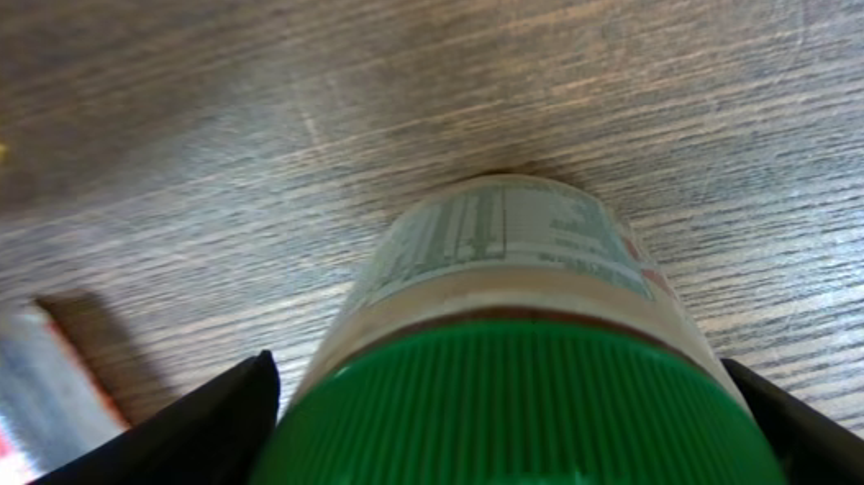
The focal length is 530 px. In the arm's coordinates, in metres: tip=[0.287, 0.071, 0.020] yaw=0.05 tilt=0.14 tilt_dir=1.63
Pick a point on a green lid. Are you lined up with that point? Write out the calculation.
Green lid: pixel (487, 402)
Where the gripper would land: (491, 297)
Error right in the image ≈ 0.000 m
Error up in the image ≈ 0.022 m (measured in the arm's xy plane; from this camera angle, the point appears below the landing spot)
Image right, in the arm's axes = (cos(yaw), sin(yaw)) = (cos(0.05), sin(0.05)) = (0.999, 0.050)
Image up, in the arm's axes = (-sin(yaw), cos(yaw)) = (-0.050, 0.999)
Move = error right × image right + error up × image up = 0.000 × (0.999, 0.050) + 0.022 × (-0.050, 0.999) = (-0.001, 0.022) m
Goal = tip + move = (0.287, 0.071) + (-0.001, 0.022) = (0.286, 0.093) m
Length of the move = √((-0.001)² + 0.022²) = 0.022 m
Lined up (within 0.02 m)? 0.022 ≥ 0.02, so no
